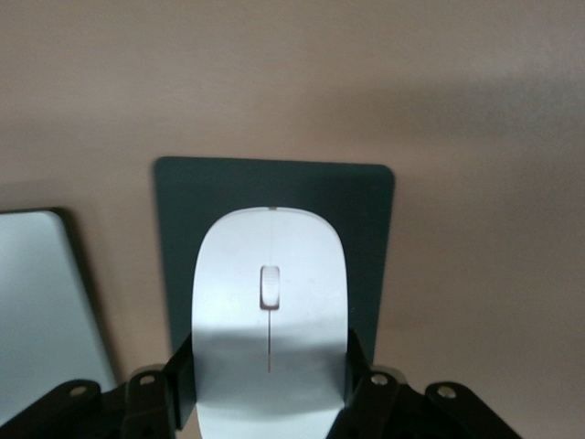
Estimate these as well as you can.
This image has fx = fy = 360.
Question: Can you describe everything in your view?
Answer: A white computer mouse sits over a flat, dark rectangular mat on a plain beige-brown surface. My black gripper fingers come in from the bottom edge on both sides of the mouse. Part of a pale, flat object with a rounded corner shows at the left edge.

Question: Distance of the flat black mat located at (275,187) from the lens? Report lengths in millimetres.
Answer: 238 millimeters from the camera.

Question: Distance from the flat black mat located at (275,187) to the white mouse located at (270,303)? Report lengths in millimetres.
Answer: About 126 millimeters, straight-line.

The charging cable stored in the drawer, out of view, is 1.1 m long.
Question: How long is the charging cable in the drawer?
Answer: 1.1 m

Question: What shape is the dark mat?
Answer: Rectangular with rounded corners

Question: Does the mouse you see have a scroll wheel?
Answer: Yes, the mouse has a scroll wheel.

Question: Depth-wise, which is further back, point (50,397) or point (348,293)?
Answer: The farther one is point (348,293).

